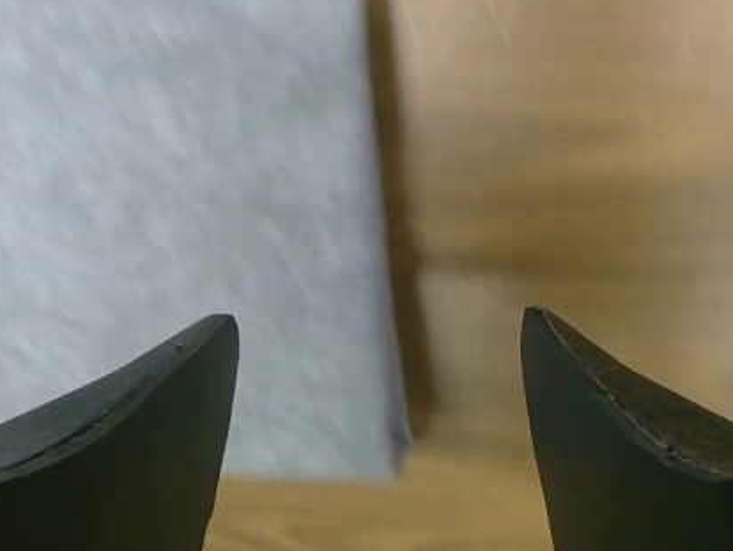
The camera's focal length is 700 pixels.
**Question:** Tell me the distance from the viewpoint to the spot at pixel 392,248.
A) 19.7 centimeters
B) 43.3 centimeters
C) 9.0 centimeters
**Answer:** A) 19.7 centimeters

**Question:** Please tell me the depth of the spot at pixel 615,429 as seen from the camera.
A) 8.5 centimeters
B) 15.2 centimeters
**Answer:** A) 8.5 centimeters

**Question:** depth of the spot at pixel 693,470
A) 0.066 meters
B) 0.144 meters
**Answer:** A) 0.066 meters

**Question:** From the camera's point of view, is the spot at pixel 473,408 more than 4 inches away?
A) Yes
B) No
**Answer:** A) Yes

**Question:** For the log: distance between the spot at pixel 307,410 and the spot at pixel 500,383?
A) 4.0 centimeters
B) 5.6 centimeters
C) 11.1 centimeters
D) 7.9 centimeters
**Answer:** B) 5.6 centimeters

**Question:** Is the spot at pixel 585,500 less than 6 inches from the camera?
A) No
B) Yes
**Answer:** B) Yes

